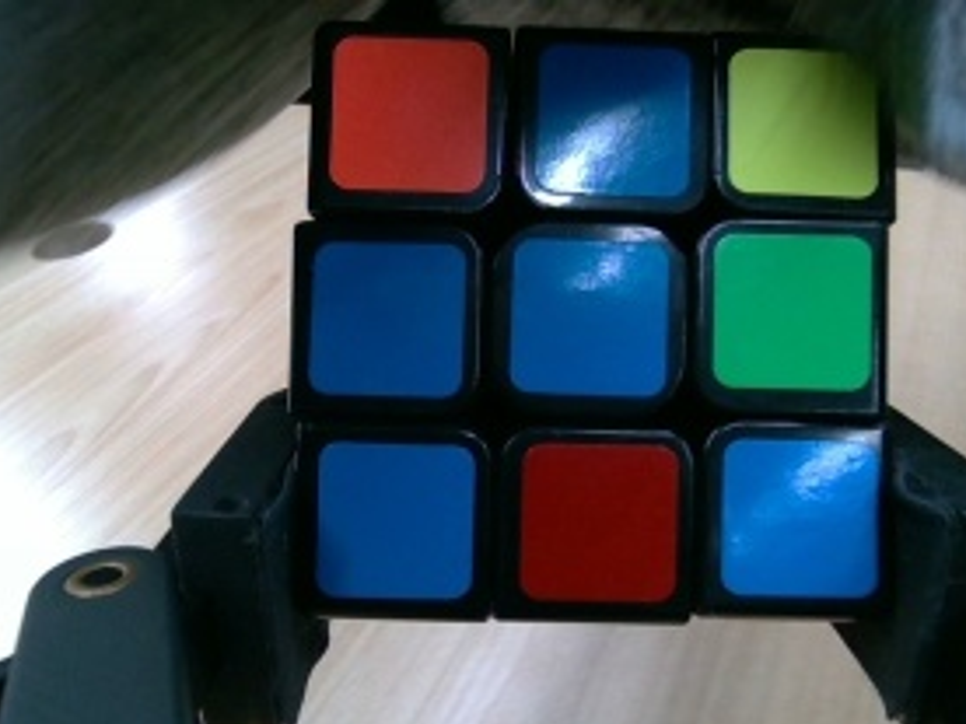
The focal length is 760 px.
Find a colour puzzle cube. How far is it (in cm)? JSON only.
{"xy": [586, 327], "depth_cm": 7.9}
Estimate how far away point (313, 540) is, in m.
0.080
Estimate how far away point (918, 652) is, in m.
0.073
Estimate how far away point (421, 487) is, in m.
0.079
